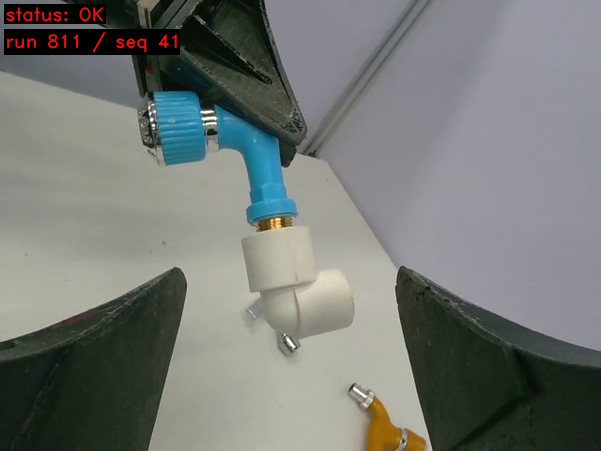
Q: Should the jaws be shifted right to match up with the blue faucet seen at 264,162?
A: no
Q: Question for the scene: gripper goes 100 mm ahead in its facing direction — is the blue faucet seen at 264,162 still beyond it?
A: no
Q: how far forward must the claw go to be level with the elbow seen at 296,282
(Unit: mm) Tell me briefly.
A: 16 mm in the pointing direction.
